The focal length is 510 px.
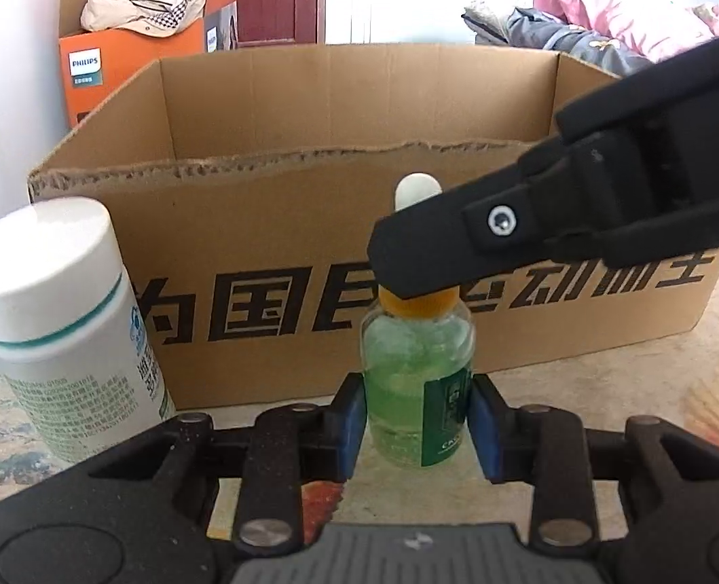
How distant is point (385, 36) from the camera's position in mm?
1880

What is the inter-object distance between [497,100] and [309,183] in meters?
0.267

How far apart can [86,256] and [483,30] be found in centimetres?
130.7

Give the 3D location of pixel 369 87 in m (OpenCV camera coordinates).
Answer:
(0.005, -0.147, 0.346)

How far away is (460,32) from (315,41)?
1.997 ft

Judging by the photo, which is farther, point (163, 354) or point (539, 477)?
point (163, 354)

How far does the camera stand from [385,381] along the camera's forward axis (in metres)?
0.122

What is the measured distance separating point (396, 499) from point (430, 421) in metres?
0.068

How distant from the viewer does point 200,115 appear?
0.336 m

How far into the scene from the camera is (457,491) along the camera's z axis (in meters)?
0.179

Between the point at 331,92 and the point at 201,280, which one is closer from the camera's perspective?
the point at 201,280

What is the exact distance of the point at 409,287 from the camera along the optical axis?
99 millimetres

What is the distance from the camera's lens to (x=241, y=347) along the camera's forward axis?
0.190 meters

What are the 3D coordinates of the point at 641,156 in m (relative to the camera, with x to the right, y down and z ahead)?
(0.037, -0.018, 0.058)

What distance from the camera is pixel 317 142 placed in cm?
36.3

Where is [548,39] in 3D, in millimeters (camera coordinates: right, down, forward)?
(344, -471, 813)

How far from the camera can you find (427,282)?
9.6 cm

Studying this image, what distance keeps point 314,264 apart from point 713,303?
10.07 inches

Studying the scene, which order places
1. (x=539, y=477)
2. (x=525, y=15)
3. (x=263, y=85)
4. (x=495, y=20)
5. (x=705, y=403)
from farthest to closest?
1. (x=495, y=20)
2. (x=525, y=15)
3. (x=263, y=85)
4. (x=705, y=403)
5. (x=539, y=477)

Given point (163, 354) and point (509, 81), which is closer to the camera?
point (163, 354)

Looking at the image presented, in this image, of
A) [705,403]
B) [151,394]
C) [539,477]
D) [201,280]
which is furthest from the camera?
[705,403]

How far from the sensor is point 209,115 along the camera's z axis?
1.104 ft

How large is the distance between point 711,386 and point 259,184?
0.763 feet
